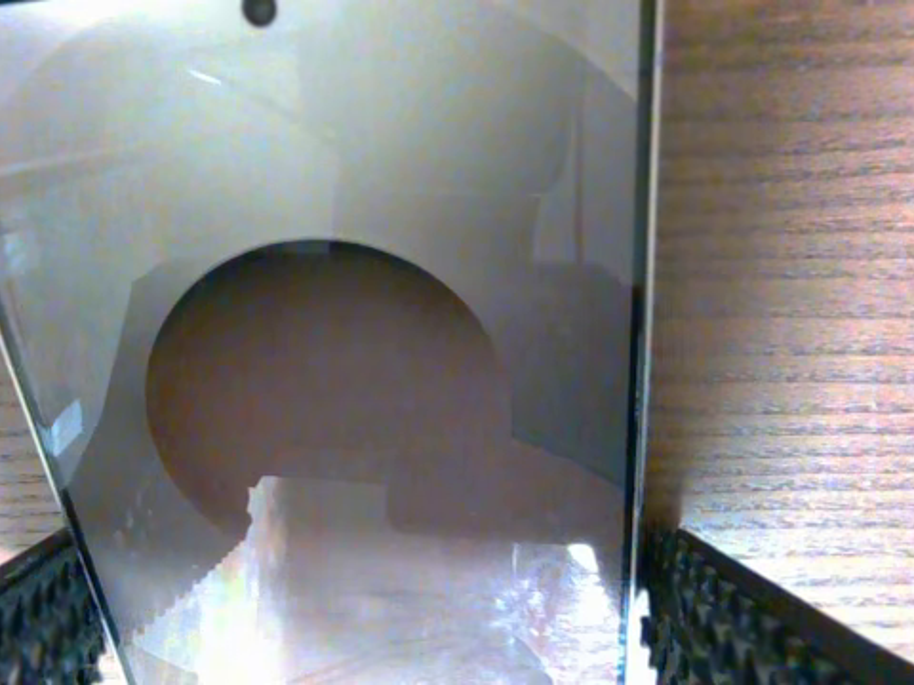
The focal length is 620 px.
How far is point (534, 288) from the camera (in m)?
0.07
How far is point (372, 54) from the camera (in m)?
0.07
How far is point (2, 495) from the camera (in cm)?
9.3
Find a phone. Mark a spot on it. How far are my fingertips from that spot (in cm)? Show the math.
Where the fingertips would meet: at (387, 561), depth ≈ 9.5 cm
Phone: at (301, 196), depth ≈ 7.0 cm
Ahead = object depth - fingertip depth = 7.0 - 9.5 = -2.5 cm
Right of the fingertips ≈ -0.9 cm
Down from the fingertips ≈ -5.0 cm
Total distance = sqrt(ahead^2 + right^2 + down^2) = sqrt((-2.5)^2 + (-0.9)^2 + (-5.0)^2) = 5.7 cm
